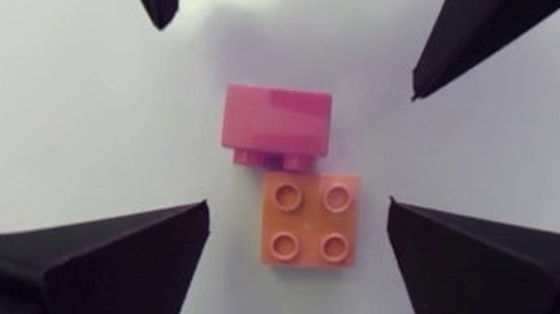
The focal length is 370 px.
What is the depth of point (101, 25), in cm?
14.2
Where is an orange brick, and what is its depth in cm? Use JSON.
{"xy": [309, 201], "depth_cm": 11.6}
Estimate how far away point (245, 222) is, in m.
0.132
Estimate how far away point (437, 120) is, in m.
0.141
